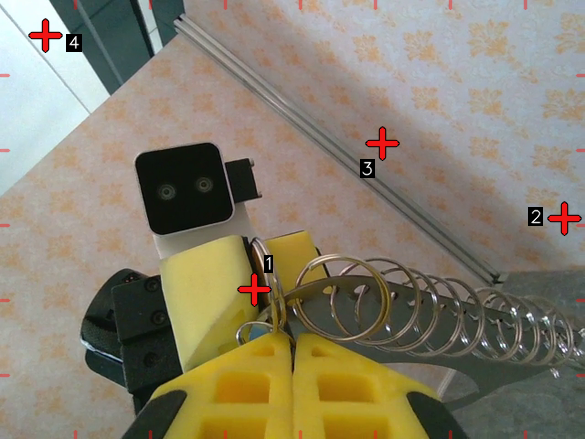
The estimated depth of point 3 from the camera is 28.7 in.
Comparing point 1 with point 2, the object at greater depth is point 2.
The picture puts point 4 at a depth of 72.0 in.
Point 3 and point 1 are 27.1 in apart.
